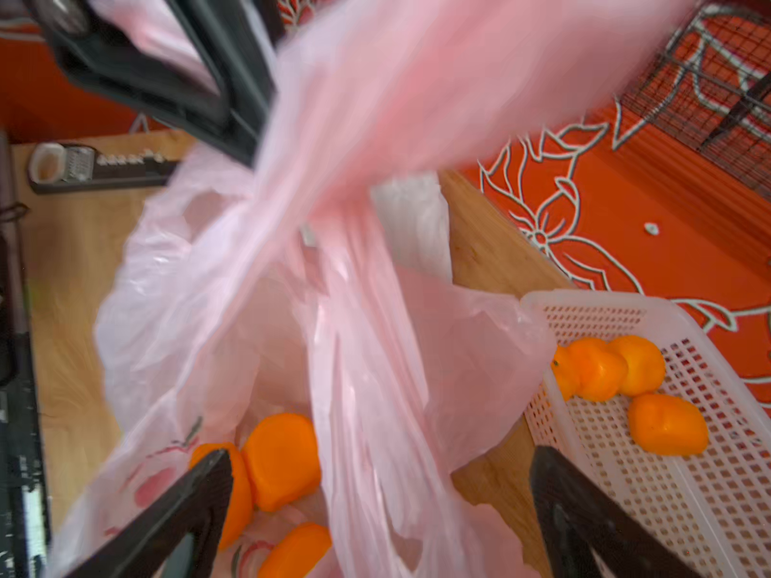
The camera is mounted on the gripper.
Operator: I need the distance between the fingertips and the orange near (667, 422).
(1) 0.124 m (2) 0.233 m (3) 0.441 m (4) 0.065 m
Robot: 3
